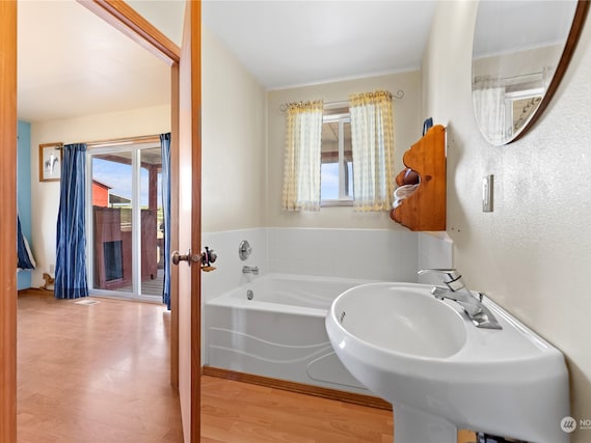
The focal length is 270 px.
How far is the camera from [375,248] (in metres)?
2.58

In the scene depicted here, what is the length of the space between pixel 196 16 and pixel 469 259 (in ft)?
4.85

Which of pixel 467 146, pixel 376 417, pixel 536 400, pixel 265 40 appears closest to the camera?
pixel 536 400

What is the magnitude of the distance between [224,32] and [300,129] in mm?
1018

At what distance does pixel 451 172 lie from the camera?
138 cm

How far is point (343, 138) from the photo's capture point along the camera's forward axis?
2.76 meters

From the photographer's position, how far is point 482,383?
0.51 metres

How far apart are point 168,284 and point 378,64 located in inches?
128

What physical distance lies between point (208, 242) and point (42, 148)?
12.1ft

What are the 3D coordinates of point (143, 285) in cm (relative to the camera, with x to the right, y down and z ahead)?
(-206, 88, 377)

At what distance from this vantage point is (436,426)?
0.86 meters

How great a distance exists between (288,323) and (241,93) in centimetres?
203

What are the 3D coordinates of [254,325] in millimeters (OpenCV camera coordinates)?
(-273, 714, 1870)

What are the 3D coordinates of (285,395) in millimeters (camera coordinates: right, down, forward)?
(-59, 1076, 1670)

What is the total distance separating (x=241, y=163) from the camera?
2.49 metres

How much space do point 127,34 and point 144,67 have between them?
4.38 feet

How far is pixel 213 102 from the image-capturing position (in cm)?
210

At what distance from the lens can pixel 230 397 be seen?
166cm

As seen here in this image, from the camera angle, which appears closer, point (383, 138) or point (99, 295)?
point (383, 138)

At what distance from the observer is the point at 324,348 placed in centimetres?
171

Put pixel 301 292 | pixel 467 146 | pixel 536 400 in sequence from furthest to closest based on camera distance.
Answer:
pixel 301 292, pixel 467 146, pixel 536 400

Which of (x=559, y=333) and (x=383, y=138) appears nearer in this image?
(x=559, y=333)

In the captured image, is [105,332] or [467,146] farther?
[105,332]
